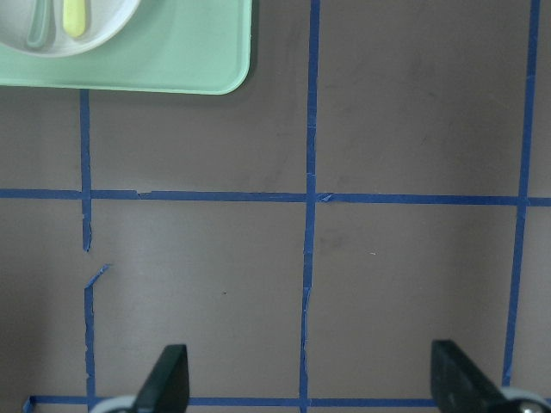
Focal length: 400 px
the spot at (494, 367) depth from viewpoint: 46.0 centimeters
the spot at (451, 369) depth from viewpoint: 12.8 centimeters
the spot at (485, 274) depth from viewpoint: 44.8 centimeters
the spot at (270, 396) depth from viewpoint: 45.8 centimeters
